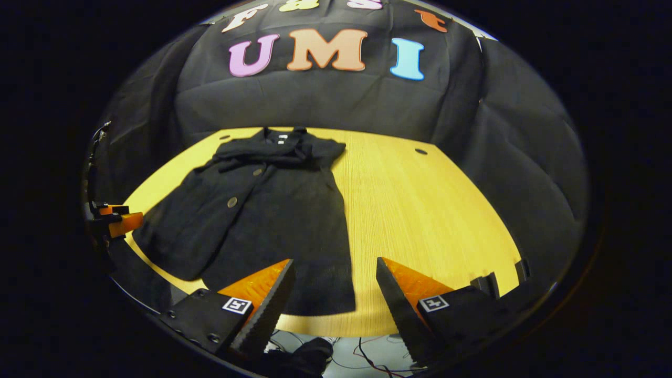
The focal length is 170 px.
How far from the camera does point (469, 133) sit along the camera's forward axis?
65.5 cm

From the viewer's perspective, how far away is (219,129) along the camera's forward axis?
2.556 ft

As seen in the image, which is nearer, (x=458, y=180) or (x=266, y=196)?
(x=266, y=196)

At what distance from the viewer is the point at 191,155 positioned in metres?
0.51

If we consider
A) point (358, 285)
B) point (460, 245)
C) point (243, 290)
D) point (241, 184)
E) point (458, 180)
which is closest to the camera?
point (243, 290)

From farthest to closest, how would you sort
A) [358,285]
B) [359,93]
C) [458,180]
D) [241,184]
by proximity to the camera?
1. [359,93]
2. [458,180]
3. [241,184]
4. [358,285]

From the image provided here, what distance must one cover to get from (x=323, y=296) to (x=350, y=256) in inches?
2.96

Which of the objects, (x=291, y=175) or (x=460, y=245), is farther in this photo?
(x=291, y=175)

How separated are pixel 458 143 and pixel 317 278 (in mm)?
1022

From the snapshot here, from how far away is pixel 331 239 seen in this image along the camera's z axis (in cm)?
25.0

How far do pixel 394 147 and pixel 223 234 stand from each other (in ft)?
2.17

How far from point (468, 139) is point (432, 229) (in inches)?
33.60

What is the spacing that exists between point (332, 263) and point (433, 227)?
0.21m

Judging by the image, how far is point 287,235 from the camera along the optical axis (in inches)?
9.76

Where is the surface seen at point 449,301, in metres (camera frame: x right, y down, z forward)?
(0.064, 0.059, 0.063)

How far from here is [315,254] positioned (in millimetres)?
226

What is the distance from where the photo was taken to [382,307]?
167mm

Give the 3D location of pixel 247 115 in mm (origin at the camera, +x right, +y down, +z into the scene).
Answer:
(-457, -548, 733)

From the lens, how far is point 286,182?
14.32 inches

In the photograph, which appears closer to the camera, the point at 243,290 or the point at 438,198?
the point at 243,290

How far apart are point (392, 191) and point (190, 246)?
413mm

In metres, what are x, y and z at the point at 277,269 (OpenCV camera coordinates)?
(-0.044, 0.059, 0.128)

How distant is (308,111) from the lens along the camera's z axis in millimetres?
719
